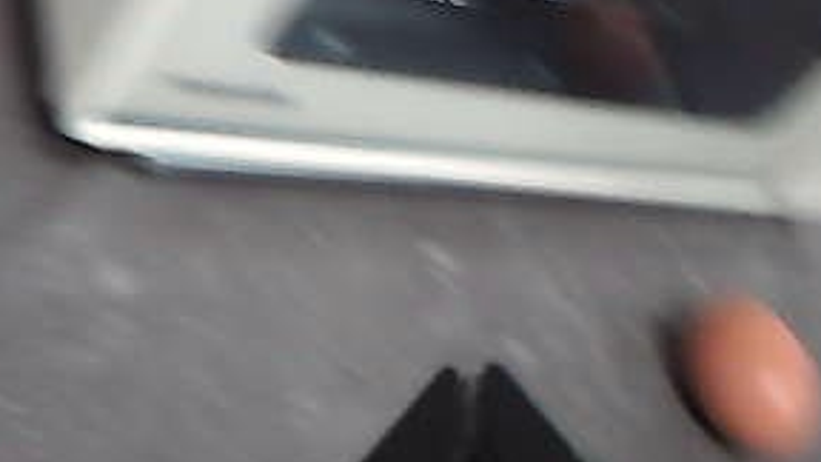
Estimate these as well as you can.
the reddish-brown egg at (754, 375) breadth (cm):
6.1
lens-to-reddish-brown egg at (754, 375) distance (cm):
47.4
